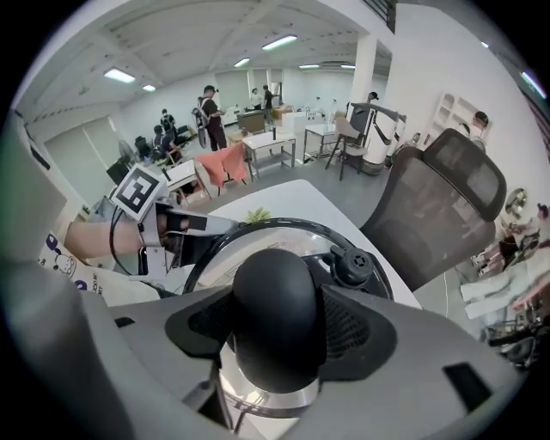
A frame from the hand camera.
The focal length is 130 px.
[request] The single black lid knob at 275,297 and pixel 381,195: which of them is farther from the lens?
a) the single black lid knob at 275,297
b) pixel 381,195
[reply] b)
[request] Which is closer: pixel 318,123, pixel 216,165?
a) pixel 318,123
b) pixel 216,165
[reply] b)
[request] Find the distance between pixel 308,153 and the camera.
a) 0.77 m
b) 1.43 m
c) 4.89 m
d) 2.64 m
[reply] d)
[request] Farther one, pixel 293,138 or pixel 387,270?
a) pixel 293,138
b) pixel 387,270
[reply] a)
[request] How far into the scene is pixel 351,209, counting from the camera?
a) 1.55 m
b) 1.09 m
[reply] a)
